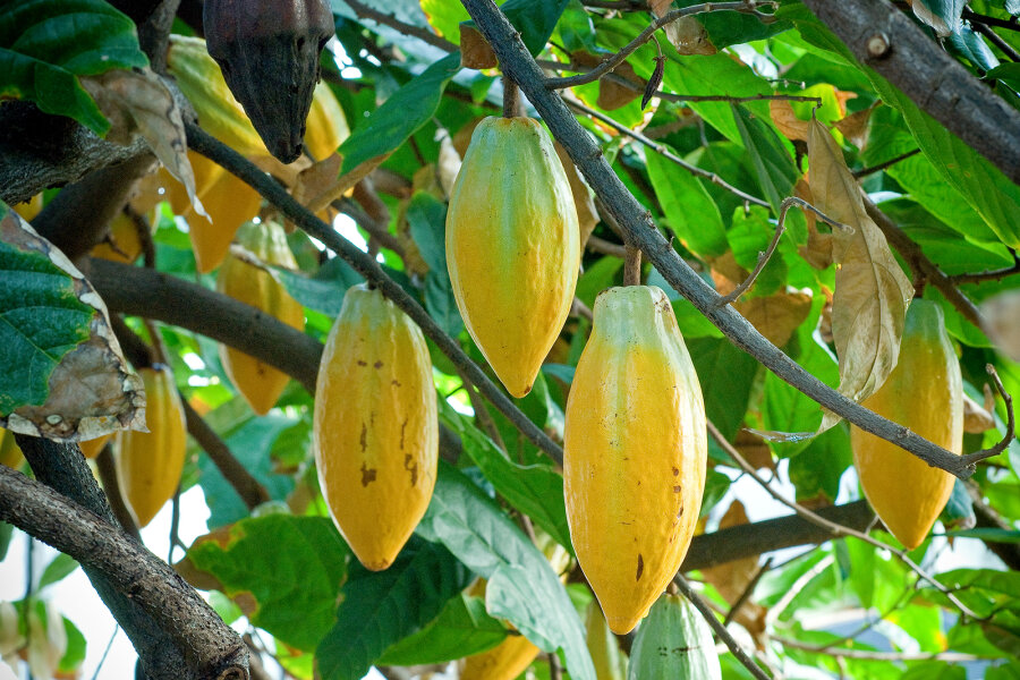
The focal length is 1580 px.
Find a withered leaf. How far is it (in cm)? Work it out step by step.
Position in the image: (858, 277)
Edges: (819, 122), (876, 388)
Apparent size = √((876 - 819)² + (388 - 122)²) = 272 px
Actual size ≈ 14.6 cm
Depth = focal length × actual size / apparent size = 1580 × 14.6 / 272 = 84.8 cm
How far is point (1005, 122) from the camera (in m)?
0.617
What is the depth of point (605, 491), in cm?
75.8
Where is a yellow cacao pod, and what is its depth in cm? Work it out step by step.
Position in the image: (631, 452)
Edges: (628, 629), (638, 286)
Apparent size = √((638 - 628)² + (629 - 286)²) = 343 px
Actual size ≈ 16.7 cm
Depth = focal length × actual size / apparent size = 1580 × 16.7 / 343 = 76.9 cm
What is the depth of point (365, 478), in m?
0.958
